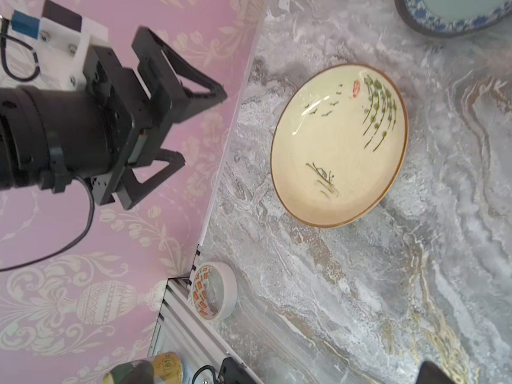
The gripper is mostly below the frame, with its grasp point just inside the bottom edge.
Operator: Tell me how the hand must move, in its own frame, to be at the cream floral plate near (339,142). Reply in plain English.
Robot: 70 millimetres to the right, 1 millimetre up and 298 millimetres forward to reach the cream floral plate.
